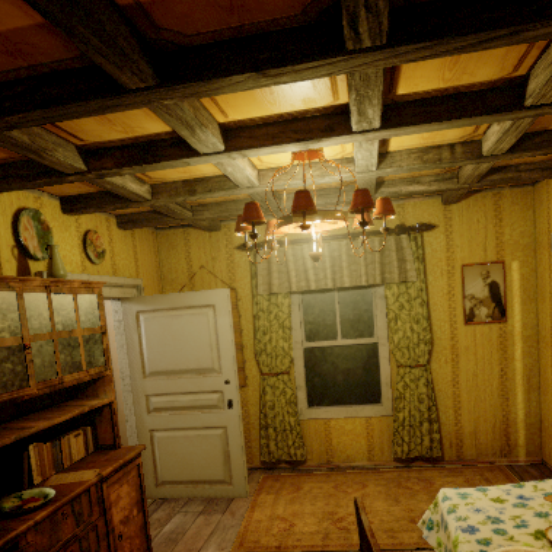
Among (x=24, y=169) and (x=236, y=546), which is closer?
(x=24, y=169)

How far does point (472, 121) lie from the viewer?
8.55 ft

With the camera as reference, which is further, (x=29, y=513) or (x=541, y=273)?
(x=541, y=273)

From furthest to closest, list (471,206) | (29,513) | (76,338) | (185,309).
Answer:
(471,206) > (185,309) > (76,338) > (29,513)

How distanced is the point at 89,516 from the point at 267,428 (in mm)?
2647

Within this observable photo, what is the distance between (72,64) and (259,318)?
3.50m

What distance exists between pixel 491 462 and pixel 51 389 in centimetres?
441

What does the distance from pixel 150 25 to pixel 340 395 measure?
4240mm

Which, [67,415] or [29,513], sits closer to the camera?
[29,513]

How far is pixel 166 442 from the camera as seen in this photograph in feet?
15.0

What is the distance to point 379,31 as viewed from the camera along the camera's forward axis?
67.6 inches

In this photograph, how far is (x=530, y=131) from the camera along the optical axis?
3.26 m

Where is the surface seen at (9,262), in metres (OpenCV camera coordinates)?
(-1.80, -0.06, 3.25)

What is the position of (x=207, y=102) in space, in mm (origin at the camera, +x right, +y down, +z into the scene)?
(-327, -807, 2429)

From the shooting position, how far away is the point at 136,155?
9.45ft

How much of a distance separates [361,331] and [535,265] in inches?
74.1

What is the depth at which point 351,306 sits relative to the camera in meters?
5.22

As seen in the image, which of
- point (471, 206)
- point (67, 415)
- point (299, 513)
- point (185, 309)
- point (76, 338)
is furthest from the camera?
point (471, 206)

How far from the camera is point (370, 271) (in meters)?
4.93

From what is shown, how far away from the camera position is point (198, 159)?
9.38 ft

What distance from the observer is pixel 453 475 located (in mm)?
4510

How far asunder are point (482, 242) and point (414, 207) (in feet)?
2.61

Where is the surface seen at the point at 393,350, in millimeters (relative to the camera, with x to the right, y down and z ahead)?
(1273, 826, 4922)
